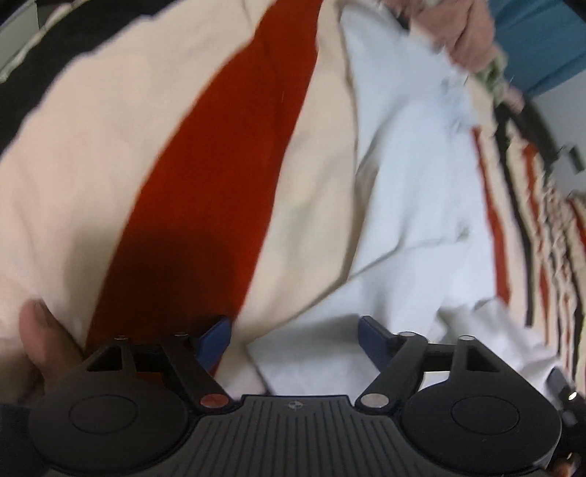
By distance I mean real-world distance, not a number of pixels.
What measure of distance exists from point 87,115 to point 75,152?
32 millimetres

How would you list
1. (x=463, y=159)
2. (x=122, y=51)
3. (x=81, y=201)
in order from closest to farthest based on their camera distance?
(x=81, y=201) < (x=122, y=51) < (x=463, y=159)

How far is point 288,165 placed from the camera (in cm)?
21.5

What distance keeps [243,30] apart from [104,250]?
26.7cm

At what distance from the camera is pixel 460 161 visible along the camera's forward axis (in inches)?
13.32

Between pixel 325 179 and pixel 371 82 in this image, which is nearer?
pixel 325 179

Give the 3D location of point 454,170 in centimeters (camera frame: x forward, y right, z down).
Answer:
(31.9, 22.0, -11.9)

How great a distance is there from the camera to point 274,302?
191 millimetres

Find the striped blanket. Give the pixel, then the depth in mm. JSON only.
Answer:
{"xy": [205, 176], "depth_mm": 180}

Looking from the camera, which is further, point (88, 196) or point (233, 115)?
point (233, 115)

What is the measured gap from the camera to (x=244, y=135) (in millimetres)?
199

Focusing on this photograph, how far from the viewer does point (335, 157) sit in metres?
0.233

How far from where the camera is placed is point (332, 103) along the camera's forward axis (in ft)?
0.818

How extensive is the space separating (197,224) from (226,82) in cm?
13.5

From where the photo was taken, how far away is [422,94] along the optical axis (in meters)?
0.330

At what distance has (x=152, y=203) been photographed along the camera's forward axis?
0.522ft

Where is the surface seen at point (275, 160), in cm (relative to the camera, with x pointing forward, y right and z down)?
(21.0, -1.6, -7.7)
